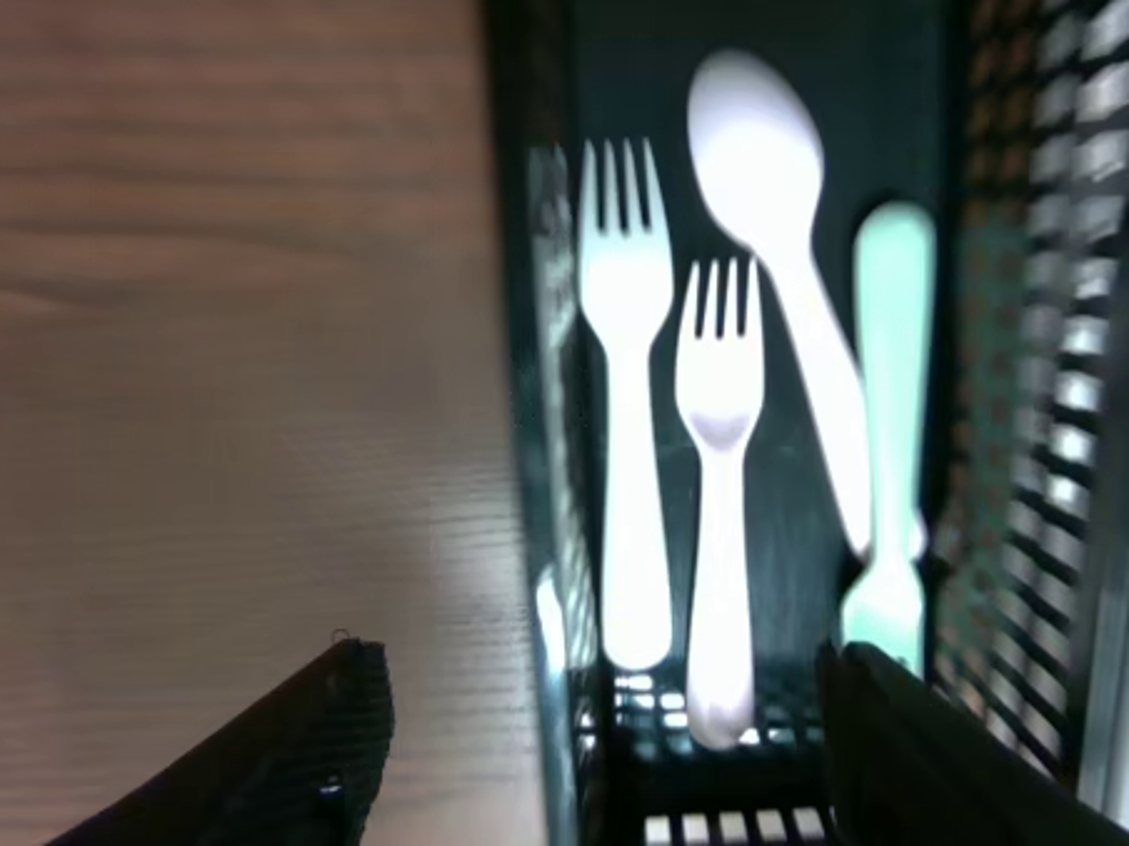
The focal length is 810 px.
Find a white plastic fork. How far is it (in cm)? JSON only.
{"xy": [625, 250], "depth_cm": 22.2}
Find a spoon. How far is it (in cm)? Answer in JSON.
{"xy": [753, 133], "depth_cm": 21.4}
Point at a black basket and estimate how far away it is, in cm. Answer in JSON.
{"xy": [947, 48], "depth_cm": 20.9}
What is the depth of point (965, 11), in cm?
20.5
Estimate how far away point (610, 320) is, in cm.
22.6
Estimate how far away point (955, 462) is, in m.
0.24
